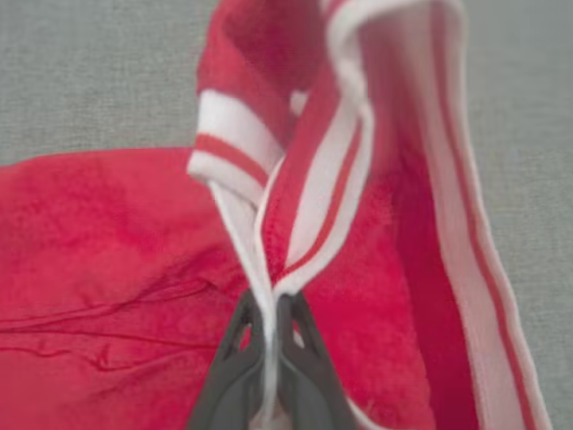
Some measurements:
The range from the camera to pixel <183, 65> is 20 centimeters.
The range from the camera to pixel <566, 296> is 17 centimeters.
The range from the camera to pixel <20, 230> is 16 centimeters.
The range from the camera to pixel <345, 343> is 16 centimeters.
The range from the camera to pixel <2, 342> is 15 centimeters.
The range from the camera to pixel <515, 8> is 22 centimeters.
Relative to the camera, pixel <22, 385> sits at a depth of 15 centimeters.
